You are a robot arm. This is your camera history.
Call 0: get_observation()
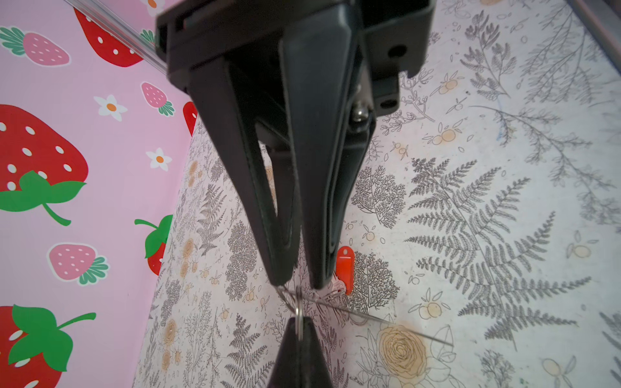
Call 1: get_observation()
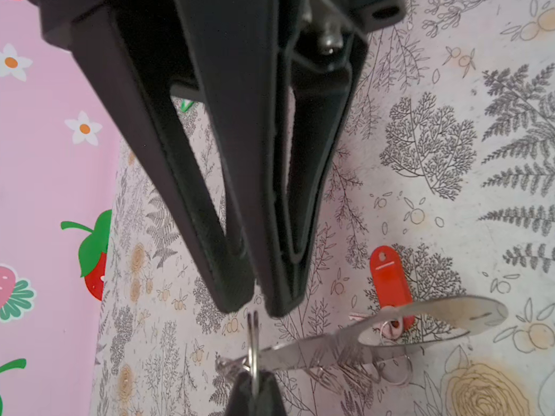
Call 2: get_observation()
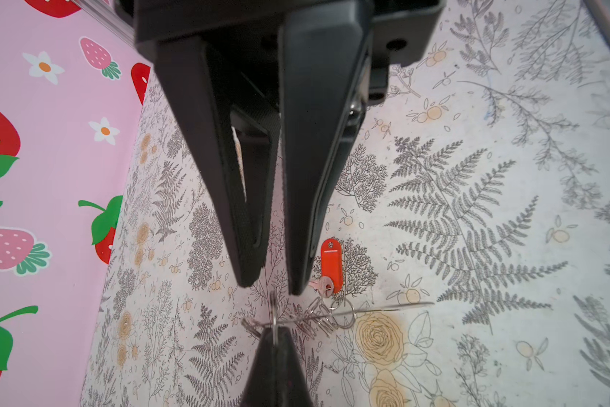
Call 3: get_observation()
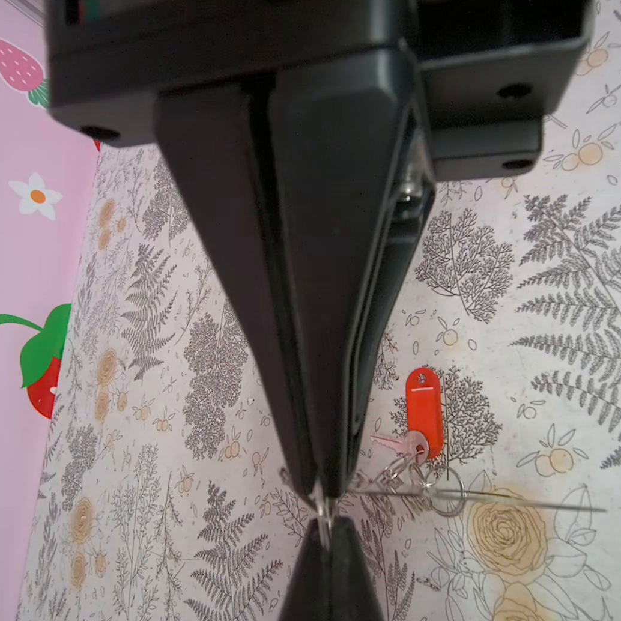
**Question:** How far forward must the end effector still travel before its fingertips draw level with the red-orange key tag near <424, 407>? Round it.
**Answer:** Counting only the direction the gripper points, the red-orange key tag near <424, 407> is ahead of the jaw tips by 13 centimetres.

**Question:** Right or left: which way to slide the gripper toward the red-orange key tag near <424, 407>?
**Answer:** To grasp the red-orange key tag near <424, 407>, the jaws have to slide right.

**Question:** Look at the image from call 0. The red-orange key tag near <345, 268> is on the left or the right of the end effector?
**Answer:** In the photo, the red-orange key tag near <345, 268> is found to the right of the gripper.

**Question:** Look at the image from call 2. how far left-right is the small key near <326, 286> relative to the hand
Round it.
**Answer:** Measured left/right from the fingertips, the small key near <326, 286> sits 5 centimetres to the right.

